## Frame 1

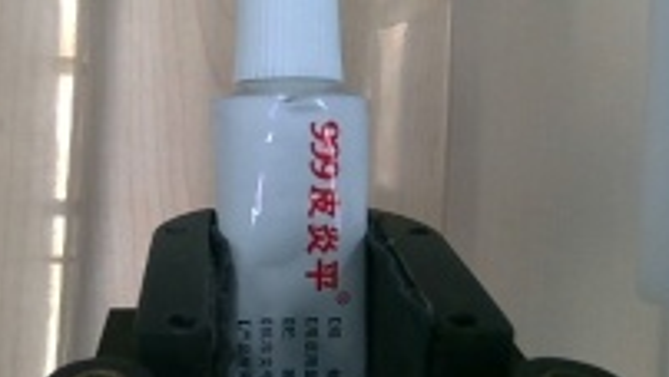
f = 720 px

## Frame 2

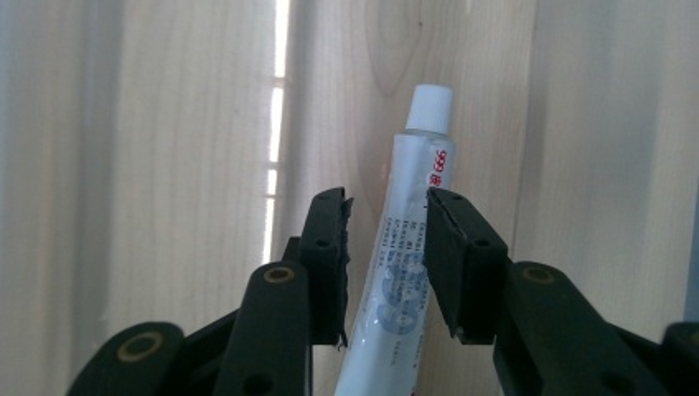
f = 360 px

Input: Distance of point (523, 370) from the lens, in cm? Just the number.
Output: 6.4
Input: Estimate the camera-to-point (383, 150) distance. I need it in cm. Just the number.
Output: 14.1
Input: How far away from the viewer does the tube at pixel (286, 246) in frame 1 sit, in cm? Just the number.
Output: 9.5
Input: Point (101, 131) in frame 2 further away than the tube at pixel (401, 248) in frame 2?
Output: Yep
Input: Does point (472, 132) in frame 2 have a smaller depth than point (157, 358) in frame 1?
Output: Nope
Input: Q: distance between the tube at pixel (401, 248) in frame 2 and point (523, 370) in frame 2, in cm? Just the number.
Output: 4.1
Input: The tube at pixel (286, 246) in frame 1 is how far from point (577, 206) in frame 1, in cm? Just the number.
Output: 12.5
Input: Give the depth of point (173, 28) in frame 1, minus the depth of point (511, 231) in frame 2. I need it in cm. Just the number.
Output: 3.8
